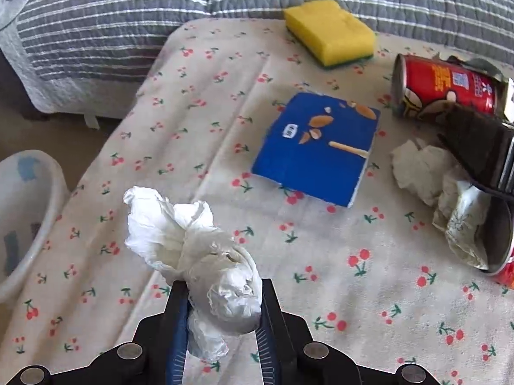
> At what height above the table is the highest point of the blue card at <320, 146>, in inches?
About 0.8 in.
